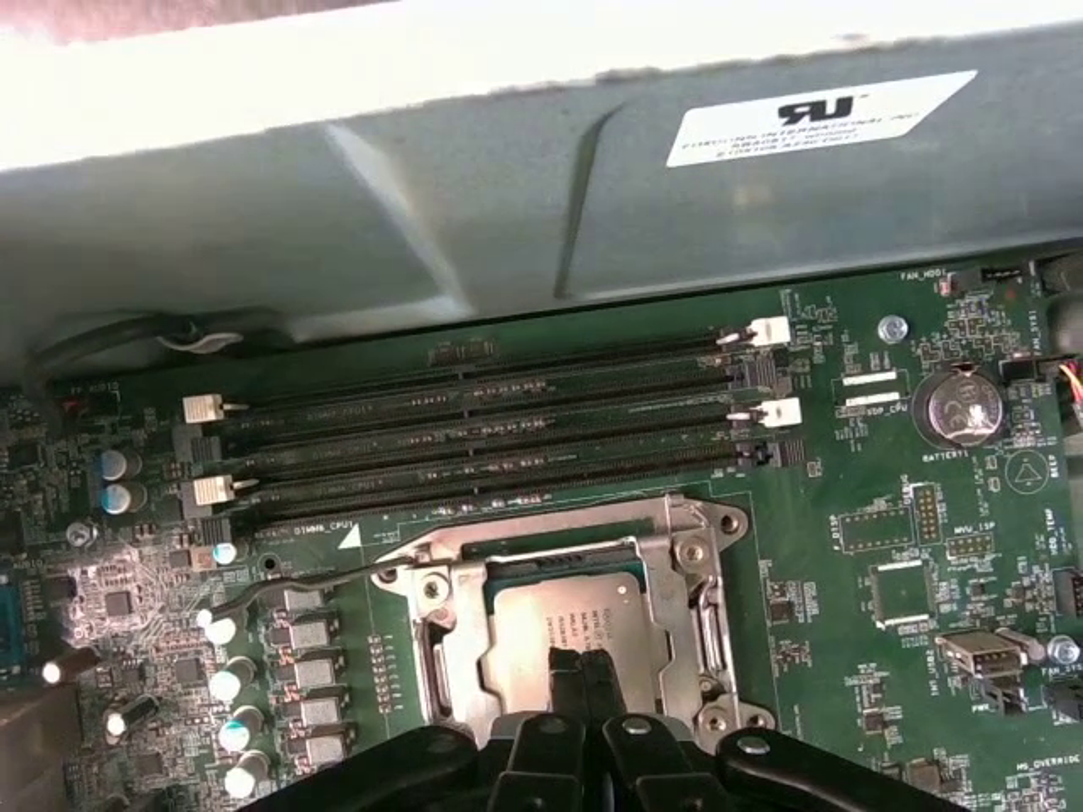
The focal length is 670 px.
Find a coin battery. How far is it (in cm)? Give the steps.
Position in the image: (955, 406)
Edges: (918, 427), (1000, 390)
Size in the image = √((1000 - 918)² + (427 - 390)²) = 90 px
Actual size ≈ 2.3 cm
Distance = focal length · actual size / size in the image = 670 · 2.3 / 90 = 17.1 cm
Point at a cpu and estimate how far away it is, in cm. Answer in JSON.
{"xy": [550, 614], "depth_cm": 17.4}
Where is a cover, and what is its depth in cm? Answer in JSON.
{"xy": [686, 584], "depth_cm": 17.6}
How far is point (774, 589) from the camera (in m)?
0.18
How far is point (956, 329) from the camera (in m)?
0.18
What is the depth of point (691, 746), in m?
0.11
